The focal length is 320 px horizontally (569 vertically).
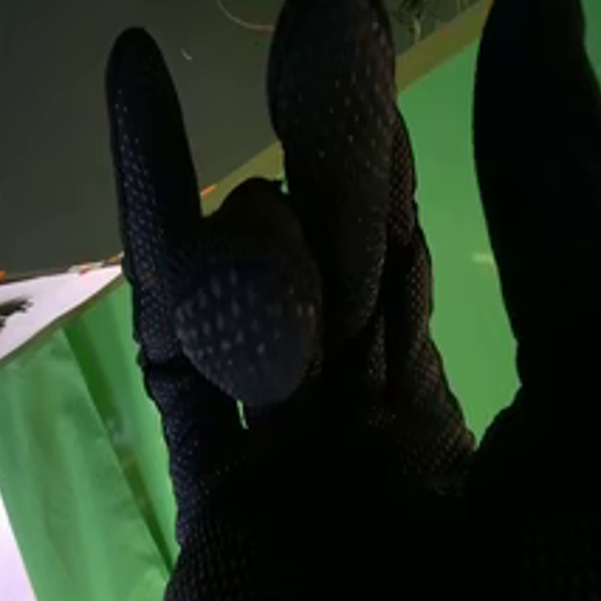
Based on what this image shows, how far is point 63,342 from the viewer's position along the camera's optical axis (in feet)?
2.828

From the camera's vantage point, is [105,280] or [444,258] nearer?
[105,280]

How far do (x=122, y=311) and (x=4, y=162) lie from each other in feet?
2.686

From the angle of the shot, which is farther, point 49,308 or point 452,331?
point 452,331

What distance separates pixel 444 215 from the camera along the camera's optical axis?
0.753 metres

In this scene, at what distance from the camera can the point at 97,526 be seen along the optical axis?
90.3cm

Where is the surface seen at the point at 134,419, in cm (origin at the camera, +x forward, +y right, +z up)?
(90.2, -46.9, -18.8)

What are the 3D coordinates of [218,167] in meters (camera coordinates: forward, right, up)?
(0.317, -0.081, 0.075)

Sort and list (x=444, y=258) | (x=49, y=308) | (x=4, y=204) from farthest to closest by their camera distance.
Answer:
(x=444, y=258)
(x=49, y=308)
(x=4, y=204)

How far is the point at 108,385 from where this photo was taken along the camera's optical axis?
89.6 centimetres

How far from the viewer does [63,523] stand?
90.3 cm

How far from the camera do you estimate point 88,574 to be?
0.914 m

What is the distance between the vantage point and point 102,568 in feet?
3.000

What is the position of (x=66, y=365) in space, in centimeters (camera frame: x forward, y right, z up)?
(86.7, -63.7, -9.9)

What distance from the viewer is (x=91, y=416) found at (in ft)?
2.887

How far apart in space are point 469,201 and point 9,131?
2.693 feet

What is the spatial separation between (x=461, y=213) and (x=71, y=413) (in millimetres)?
1066

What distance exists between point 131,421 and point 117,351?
11.9 cm

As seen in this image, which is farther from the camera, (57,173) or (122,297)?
(122,297)

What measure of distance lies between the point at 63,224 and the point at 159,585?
2.921 ft

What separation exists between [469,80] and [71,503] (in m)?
1.224

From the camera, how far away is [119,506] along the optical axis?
0.901 m

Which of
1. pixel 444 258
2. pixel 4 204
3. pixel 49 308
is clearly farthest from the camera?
pixel 444 258
